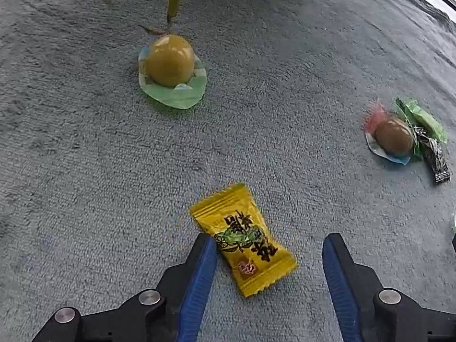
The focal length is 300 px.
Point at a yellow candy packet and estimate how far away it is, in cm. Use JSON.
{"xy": [228, 215], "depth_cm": 13.0}
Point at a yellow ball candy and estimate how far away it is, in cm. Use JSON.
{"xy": [169, 63], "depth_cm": 14.0}
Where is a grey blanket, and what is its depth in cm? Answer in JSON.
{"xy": [44, 186], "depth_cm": 10.6}
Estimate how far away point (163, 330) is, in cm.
6.2
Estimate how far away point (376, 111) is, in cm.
19.3
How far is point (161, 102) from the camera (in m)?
0.140
